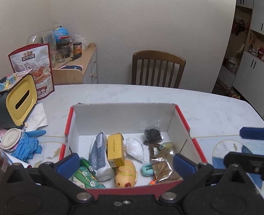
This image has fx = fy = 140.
(1) Between the yellow carton @ column 115, row 150 and the white desk @ column 217, row 108, what's the distance? Reply in plain English.
Solution: The vector from the yellow carton @ column 115, row 150 to the white desk @ column 217, row 108 has a length of 0.535 m.
(2) What's the distance to the red-rimmed cardboard box @ column 180, row 114 from the camera position? Reply in plain English.
Solution: The red-rimmed cardboard box @ column 180, row 114 is at a depth of 0.351 m.
(3) How far does point column 158, row 46 sit from the red-rimmed cardboard box @ column 180, row 114? Reply in plain English.
Solution: Straight-line distance, the red-rimmed cardboard box @ column 180, row 114 to point column 158, row 46: 0.981 m.
(4) Tell me the distance from the viewpoint to the yellow carton @ column 115, row 150. Reply in plain English.
Solution: The yellow carton @ column 115, row 150 is at a depth of 0.285 m.
(5) please estimate depth for the white desk @ column 217, row 108
Reply in plain English.
Solution: The photo places the white desk @ column 217, row 108 at a depth of 0.588 m.
(6) Estimate the true distance between point column 236, row 58 and point column 174, row 93. Reply in plain English.
Solution: Point column 236, row 58 and point column 174, row 93 sit about 2.704 m from each other.
